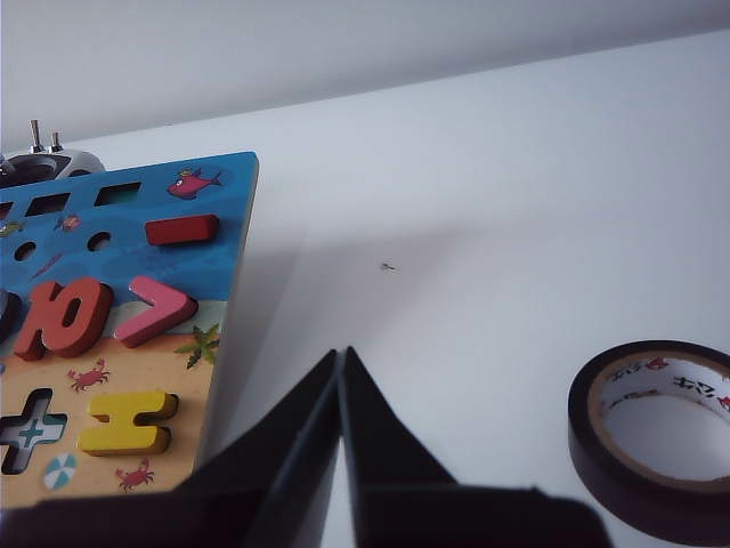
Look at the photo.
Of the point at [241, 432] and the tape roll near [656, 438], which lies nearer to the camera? tape roll near [656, 438]
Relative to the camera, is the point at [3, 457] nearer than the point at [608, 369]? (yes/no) no
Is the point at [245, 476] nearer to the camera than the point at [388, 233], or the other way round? point at [245, 476]
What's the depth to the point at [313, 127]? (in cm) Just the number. 47.4
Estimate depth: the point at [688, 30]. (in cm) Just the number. 46.8
